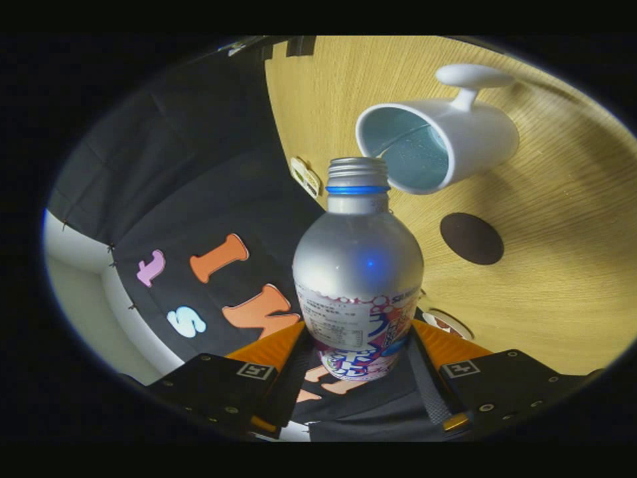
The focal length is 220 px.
Find the depth of point column 475, row 204.
156 mm
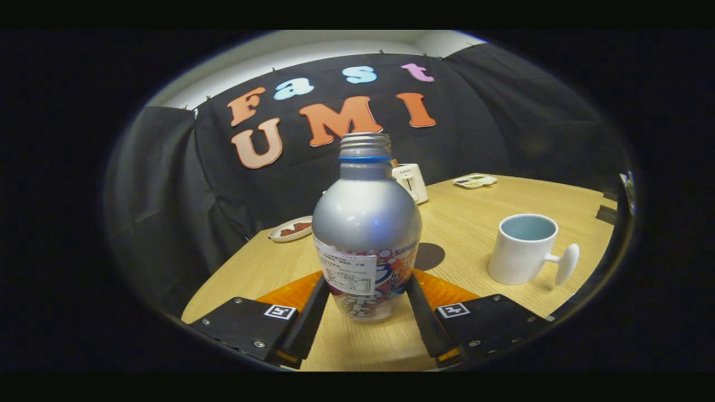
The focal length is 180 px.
Find the depth of the table at column 475, row 212.
320 mm
